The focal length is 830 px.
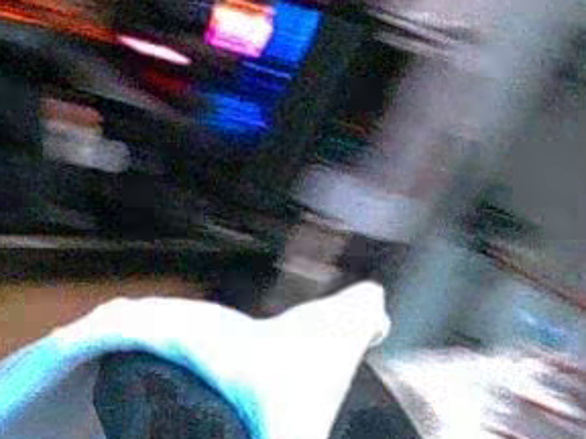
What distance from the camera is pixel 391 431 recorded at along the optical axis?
74mm

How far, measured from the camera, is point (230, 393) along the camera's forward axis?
77 mm

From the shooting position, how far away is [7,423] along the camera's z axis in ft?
0.339

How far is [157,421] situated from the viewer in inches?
2.66

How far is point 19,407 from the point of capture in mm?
103
